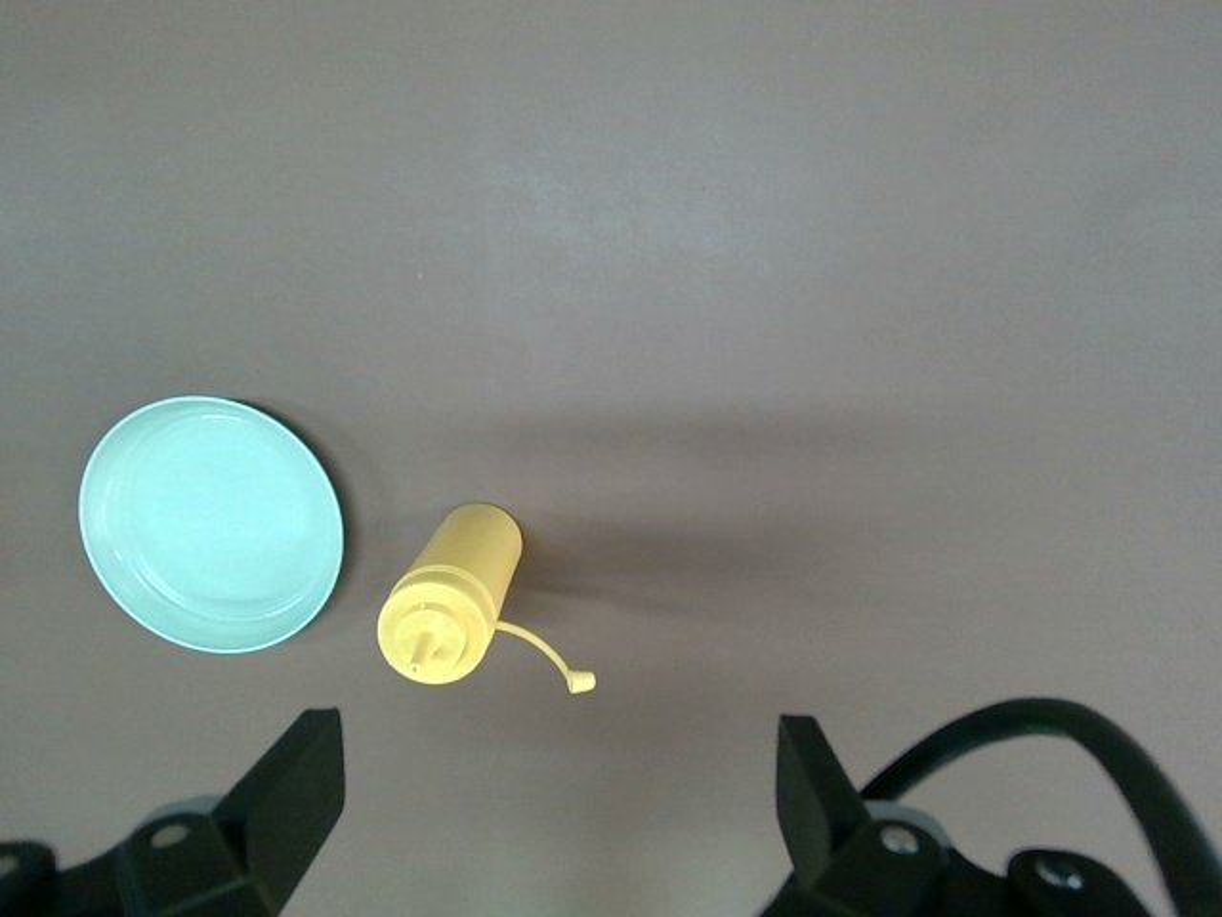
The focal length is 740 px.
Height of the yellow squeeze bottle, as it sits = 189 millimetres
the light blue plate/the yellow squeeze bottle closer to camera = the yellow squeeze bottle
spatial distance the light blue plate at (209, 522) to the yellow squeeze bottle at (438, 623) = 276 millimetres
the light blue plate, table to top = 20 millimetres
